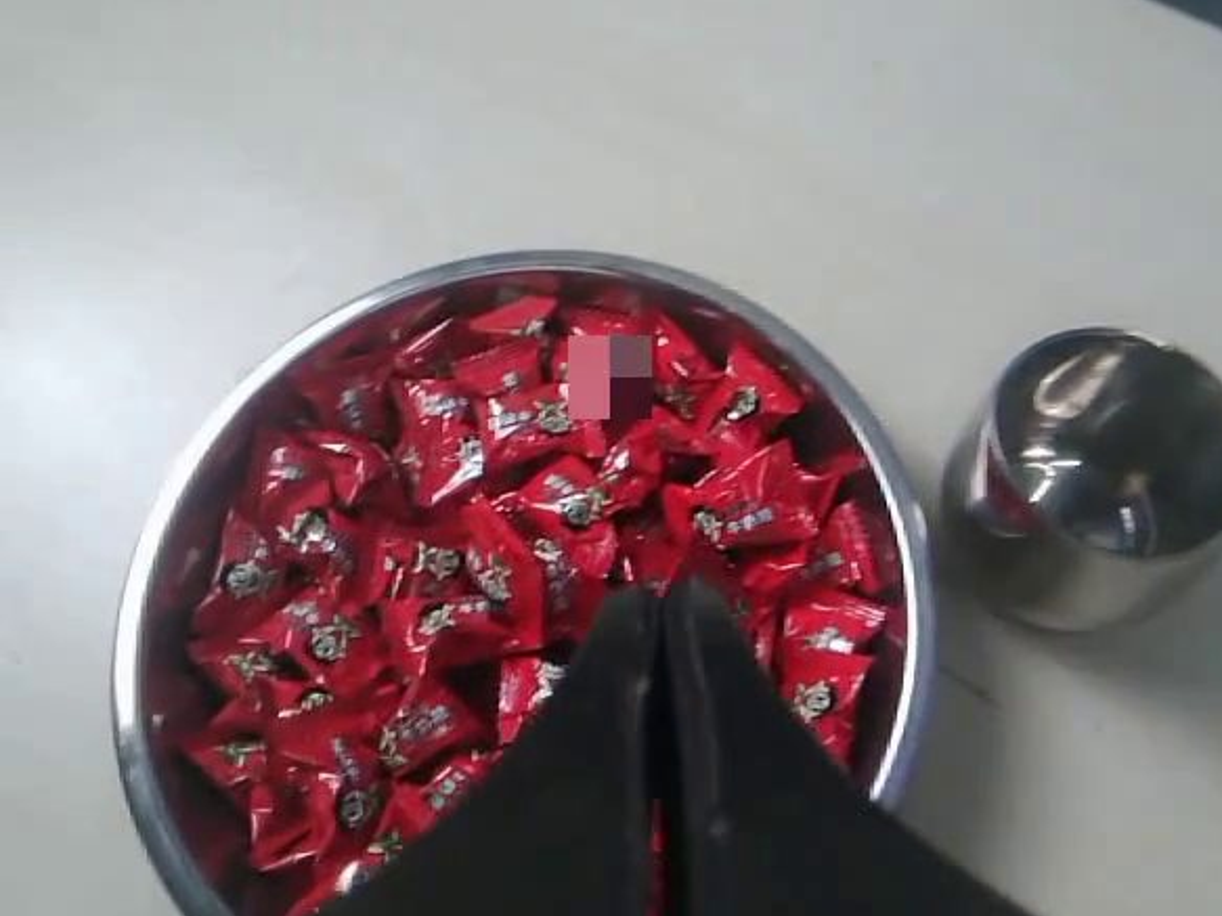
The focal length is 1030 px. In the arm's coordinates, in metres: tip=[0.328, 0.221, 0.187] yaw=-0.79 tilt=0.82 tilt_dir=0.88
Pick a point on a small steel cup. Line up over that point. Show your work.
Small steel cup: pixel (1101, 476)
Going straight down, the gripper lands at: (719, 806)
Gap right in the image: about 0.121 m
Gap up in the image: about 0.095 m
Image right, in the arm's axes = (cos(yaw), sin(yaw)) = (cos(-0.79), sin(-0.79)) = (0.704, -0.710)
Image up, in the arm's axes = (-sin(yaw), cos(yaw)) = (0.710, 0.704)
Move = gap right * image right + gap up * image up = 0.121 * (0.704, -0.710) + 0.095 * (0.710, 0.704) = (0.153, -0.019) m
Goal = tip + move = (0.328, 0.221) + (0.153, -0.019) = (0.481, 0.202) m
Distance to move = sqrt(0.153^2 + (-0.019)^2) = 0.154 m
Lined up before the move (within 0.02 m)? 0.154 >= 0.02, so no
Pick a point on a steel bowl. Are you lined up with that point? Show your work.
Steel bowl: pixel (189, 829)
Going straight down, the gripper lands at: (719, 806)
Gap right in the image: about -0.140 m
Gap up in the image: about -0.008 m
Image right, in the arm's axes = (cos(yaw), sin(yaw)) = (cos(-0.79), sin(-0.79)) = (0.704, -0.710)
Image up, in the arm's axes = (-sin(yaw), cos(yaw)) = (0.710, 0.704)
Move = gap right * image right + gap up * image up = -0.140 * (0.704, -0.710) + (-0.008) * (0.710, 0.704) = (-0.104, 0.094) m
Goal = tip + move = (0.328, 0.221) + (-0.104, 0.094) = (0.224, 0.315) m
Distance to move = sqrt((-0.104)^2 + 0.094^2) = 0.140 m
Lined up (within 0.02 m)? 0.140 >= 0.02, so no
